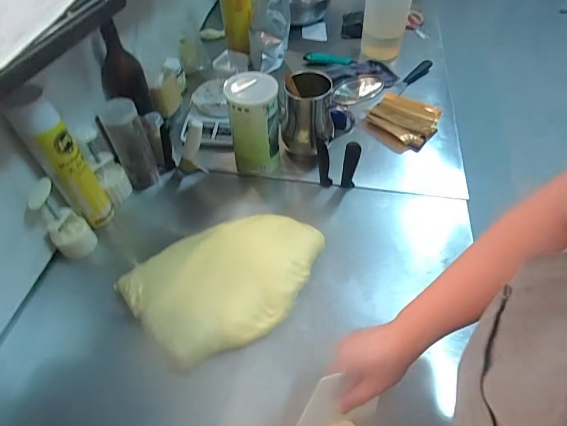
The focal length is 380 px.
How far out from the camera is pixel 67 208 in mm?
668

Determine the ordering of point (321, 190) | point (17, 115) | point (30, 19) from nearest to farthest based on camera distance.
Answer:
1. point (30, 19)
2. point (17, 115)
3. point (321, 190)

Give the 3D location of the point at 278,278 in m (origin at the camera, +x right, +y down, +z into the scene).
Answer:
(-0.008, 0.113, 0.653)

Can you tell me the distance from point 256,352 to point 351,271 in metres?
0.22

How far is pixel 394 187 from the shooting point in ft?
2.71

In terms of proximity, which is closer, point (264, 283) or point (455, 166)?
point (264, 283)

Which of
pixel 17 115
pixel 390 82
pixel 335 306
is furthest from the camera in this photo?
pixel 390 82

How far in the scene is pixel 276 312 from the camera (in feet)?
2.08

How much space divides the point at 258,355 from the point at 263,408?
0.08 metres

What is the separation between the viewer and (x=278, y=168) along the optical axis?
855 millimetres

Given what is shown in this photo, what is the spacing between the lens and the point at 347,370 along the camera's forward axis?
1.490 feet

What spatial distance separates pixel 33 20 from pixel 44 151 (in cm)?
18.8

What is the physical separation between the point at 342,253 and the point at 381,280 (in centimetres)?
8.7

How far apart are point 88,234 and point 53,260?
0.07m

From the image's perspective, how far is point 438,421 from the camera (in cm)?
56.7

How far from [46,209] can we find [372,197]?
2.008 ft

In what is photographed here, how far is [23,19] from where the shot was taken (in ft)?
1.60

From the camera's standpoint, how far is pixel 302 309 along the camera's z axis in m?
0.65

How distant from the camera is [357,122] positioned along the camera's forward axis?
93.0 centimetres

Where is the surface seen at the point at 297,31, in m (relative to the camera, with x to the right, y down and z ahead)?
(0.041, -0.538, 1.117)

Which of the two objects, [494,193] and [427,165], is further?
[494,193]

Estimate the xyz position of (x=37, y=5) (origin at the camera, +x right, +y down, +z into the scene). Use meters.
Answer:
(-0.337, -0.284, 0.517)

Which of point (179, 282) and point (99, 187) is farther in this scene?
point (99, 187)
